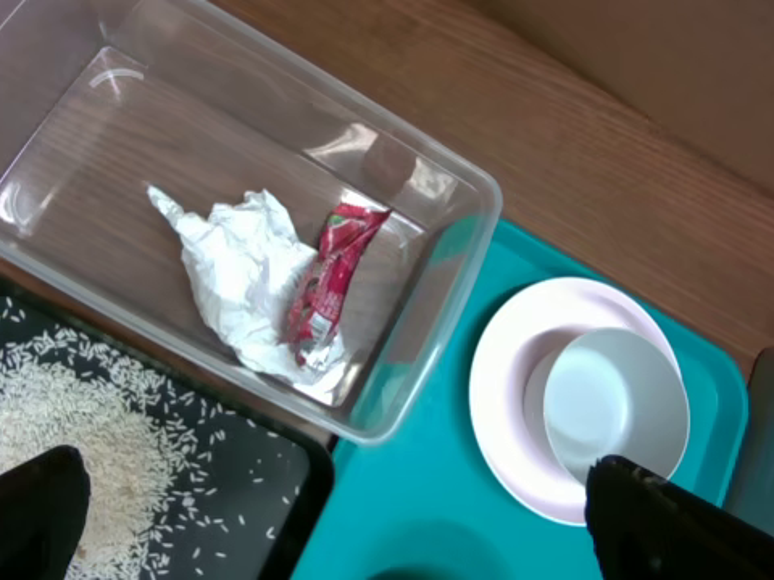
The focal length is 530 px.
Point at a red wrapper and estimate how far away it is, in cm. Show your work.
Pixel: (355, 223)
Endpoints: (306, 271), (348, 289)
Apparent size = √((348 − 306)² + (289 − 271)²) = 46 px
Physical size ≈ 3.2 cm
Distance from the camera = focal length × physical size / apparent size = 530 × 3.2 / 46 = 36.9 cm
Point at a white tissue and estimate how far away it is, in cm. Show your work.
Pixel: (247, 258)
Endpoints: (201, 311), (310, 264)
Apparent size = √((310 − 201)² + (311 − 264)²) = 119 px
Physical size ≈ 8.4 cm
Distance from the camera = focal length × physical size / apparent size = 530 × 8.4 / 119 = 37.4 cm
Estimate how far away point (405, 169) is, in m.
0.356
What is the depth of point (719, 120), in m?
0.450
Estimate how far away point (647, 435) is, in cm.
40.8
